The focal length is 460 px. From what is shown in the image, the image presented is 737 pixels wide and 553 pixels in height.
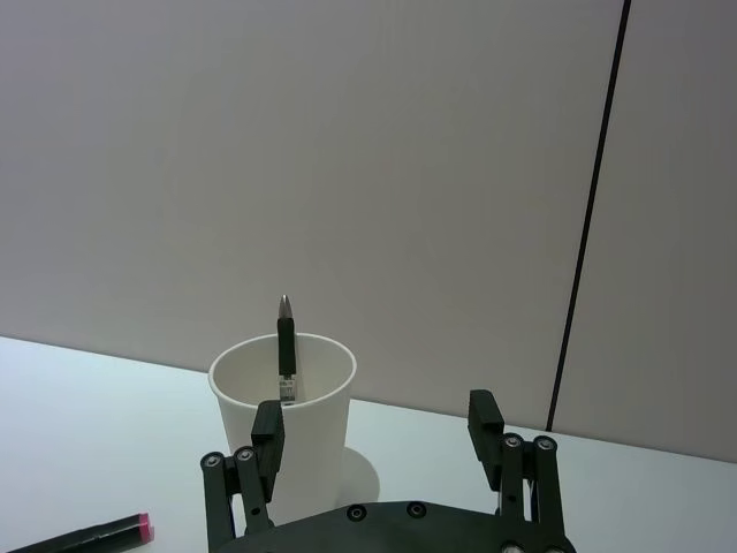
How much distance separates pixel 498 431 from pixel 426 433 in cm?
26.1

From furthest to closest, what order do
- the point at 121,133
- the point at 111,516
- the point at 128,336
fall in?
1. the point at 128,336
2. the point at 121,133
3. the point at 111,516

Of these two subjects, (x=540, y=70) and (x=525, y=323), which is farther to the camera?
(x=525, y=323)

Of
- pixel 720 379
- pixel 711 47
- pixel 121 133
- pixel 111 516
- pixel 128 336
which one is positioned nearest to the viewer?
pixel 711 47

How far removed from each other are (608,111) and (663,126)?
3.6 centimetres

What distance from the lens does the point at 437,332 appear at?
15.71 inches

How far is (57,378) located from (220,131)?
30.9 cm

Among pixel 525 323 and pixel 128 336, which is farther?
pixel 128 336

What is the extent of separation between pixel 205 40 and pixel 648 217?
0.366 metres

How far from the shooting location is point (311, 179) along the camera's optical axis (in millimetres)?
381

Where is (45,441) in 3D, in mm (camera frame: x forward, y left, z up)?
(381, 272, -140)

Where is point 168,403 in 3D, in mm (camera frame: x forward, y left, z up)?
(431, 188, -121)

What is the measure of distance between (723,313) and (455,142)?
0.233 meters

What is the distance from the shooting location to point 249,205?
40.5 cm

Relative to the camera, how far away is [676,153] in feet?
0.995

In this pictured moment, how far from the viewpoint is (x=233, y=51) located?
36.1 cm

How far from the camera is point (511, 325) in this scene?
37.8 cm

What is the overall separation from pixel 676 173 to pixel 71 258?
0.557 meters

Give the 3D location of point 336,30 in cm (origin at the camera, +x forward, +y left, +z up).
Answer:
(33.5, 2.1, 18.3)

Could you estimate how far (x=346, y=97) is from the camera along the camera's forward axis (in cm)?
35.1

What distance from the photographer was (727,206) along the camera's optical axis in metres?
0.305

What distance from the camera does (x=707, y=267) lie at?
0.321 m

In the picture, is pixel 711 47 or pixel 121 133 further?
pixel 121 133
